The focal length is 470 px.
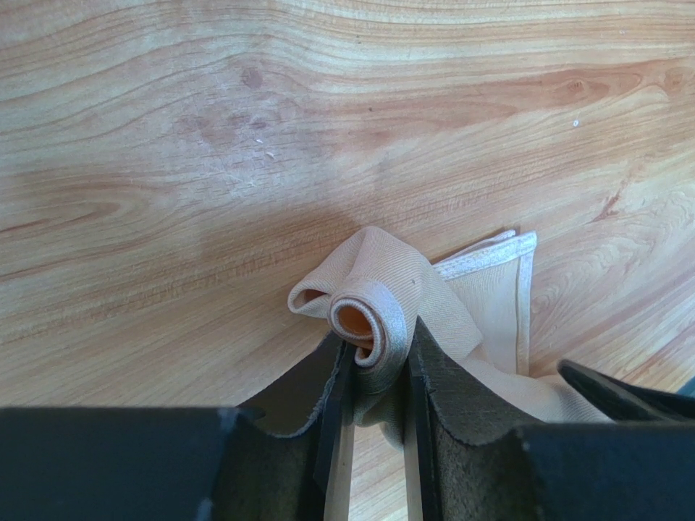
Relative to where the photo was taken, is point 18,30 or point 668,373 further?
point 668,373

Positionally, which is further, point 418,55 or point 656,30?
point 656,30

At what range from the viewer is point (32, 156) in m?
0.10

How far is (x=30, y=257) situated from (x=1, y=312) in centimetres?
1.4

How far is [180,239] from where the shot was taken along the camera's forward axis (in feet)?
0.41

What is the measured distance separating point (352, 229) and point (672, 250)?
0.838ft

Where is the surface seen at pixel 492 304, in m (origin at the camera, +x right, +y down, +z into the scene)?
(0.064, 0.019, 0.203)

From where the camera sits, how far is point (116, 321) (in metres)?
0.12

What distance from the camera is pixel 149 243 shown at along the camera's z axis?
0.12 metres

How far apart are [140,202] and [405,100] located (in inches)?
3.29

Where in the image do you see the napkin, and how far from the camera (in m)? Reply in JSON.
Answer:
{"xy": [380, 315], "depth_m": 0.112}

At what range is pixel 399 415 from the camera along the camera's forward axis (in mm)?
126

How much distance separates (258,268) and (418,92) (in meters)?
0.07

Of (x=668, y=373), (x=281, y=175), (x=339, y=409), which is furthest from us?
(x=668, y=373)

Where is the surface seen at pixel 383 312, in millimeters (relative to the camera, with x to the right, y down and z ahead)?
(9, 13, 113)

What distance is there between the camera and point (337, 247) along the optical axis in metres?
0.15

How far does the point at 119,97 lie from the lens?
0.354ft

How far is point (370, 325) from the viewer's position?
0.12 m
